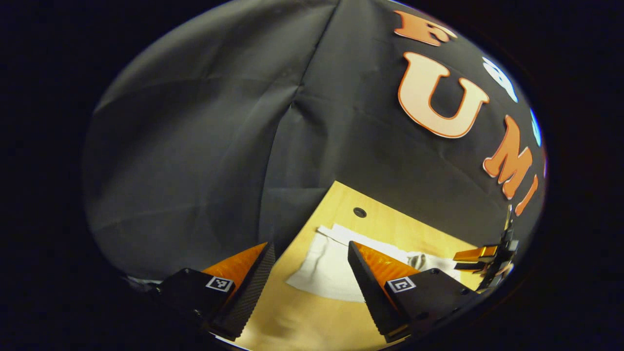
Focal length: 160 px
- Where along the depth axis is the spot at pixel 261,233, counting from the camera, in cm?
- about 68.5 cm
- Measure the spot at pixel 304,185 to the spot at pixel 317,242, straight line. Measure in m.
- about 0.345 m
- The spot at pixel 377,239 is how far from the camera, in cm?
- about 46.1 cm
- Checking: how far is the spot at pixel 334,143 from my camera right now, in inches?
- about 22.9 in
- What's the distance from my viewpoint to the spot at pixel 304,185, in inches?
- about 26.8 in
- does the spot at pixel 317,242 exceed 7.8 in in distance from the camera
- yes
